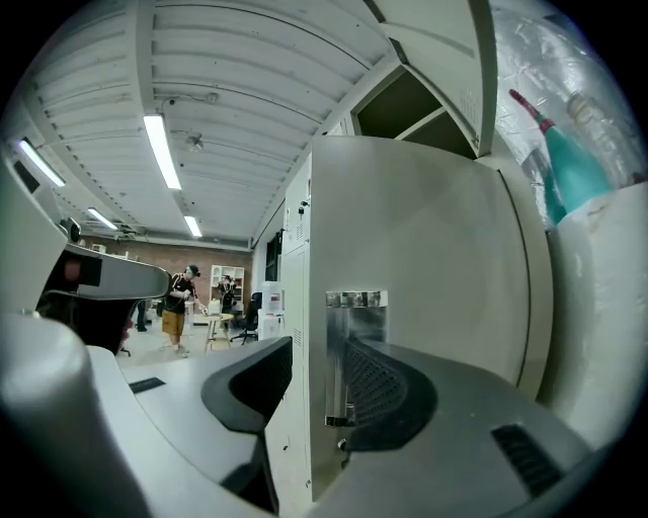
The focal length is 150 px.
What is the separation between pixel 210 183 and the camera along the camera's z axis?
2.052 m

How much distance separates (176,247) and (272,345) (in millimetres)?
5746

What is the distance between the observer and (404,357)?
65mm

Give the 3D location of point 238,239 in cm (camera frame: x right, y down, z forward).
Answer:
(-254.2, -80.5, 446.8)

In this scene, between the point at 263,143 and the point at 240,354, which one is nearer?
the point at 240,354

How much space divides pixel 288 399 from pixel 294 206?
3.291 feet

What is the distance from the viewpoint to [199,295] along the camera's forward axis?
3.924m

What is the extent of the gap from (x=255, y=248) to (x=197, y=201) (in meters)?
2.175

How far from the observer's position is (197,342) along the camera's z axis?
264.4 cm

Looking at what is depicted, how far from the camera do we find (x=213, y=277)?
4.096 m

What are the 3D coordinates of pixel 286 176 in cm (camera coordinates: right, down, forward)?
(-50.7, -134.9, 212.2)

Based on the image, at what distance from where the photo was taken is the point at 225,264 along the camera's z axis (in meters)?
4.355

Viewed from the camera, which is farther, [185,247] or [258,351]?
[185,247]

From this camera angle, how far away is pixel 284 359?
0.284 feet

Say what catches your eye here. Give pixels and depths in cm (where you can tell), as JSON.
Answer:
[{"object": "teal spray bottle", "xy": [572, 166]}, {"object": "latch plate", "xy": [353, 334], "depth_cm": 10.1}]

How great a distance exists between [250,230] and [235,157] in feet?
8.634

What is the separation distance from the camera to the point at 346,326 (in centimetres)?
10.3

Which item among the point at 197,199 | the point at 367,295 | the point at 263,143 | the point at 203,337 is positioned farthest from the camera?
the point at 203,337
